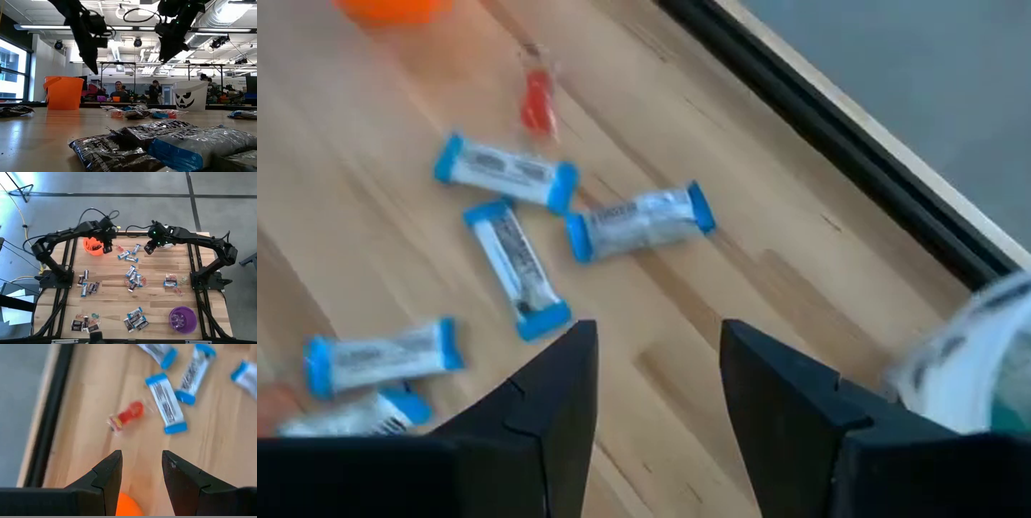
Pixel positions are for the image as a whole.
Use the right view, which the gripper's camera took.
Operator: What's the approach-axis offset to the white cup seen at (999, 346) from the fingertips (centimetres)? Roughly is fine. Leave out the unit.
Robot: 5
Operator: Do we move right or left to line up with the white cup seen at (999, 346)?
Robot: right
